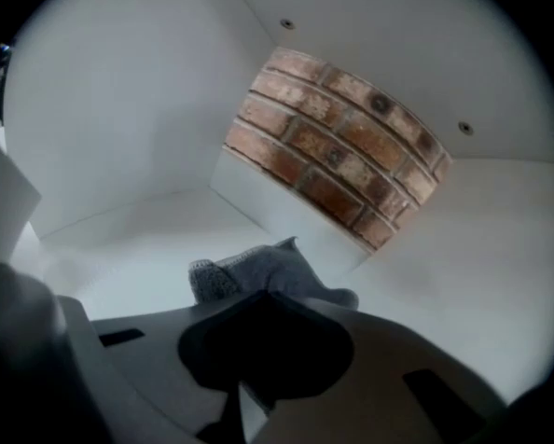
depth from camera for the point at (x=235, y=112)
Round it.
6 inches
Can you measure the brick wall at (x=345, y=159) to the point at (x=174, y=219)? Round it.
10 inches
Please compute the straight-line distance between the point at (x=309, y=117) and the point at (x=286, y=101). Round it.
2 inches
